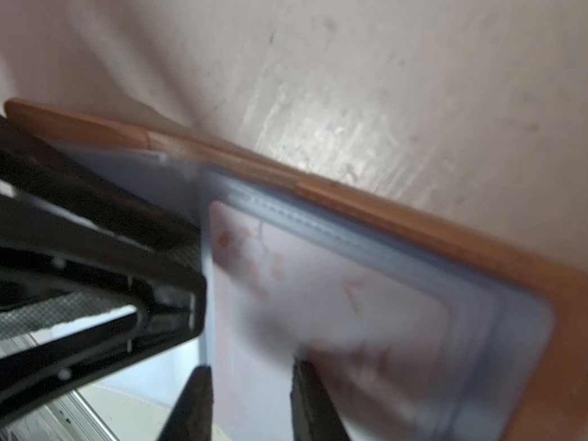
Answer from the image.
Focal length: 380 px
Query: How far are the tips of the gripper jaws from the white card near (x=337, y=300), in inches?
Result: 1.2 inches
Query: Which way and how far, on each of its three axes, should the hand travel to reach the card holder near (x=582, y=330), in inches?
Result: right by 2.1 inches, then up by 1.5 inches, then back by 0.6 inches
